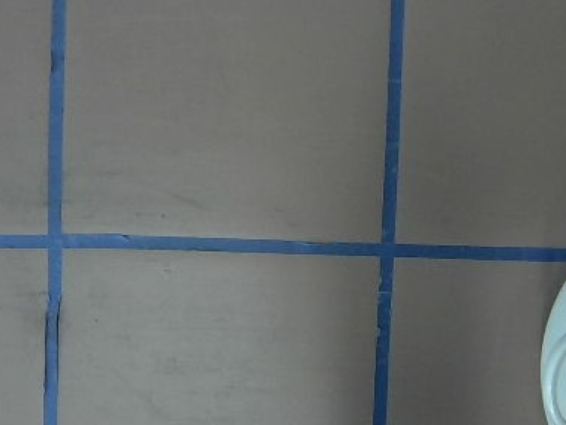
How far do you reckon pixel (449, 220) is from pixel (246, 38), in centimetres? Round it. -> 20
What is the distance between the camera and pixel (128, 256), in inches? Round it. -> 20
